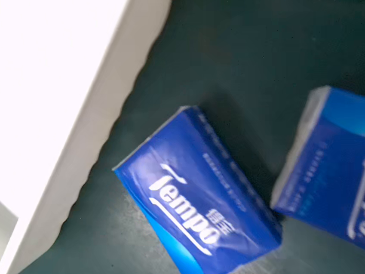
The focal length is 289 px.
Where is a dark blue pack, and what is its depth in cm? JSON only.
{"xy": [197, 200], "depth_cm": 14.4}
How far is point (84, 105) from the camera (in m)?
0.121
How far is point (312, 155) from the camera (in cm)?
12.1
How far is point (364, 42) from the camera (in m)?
0.130
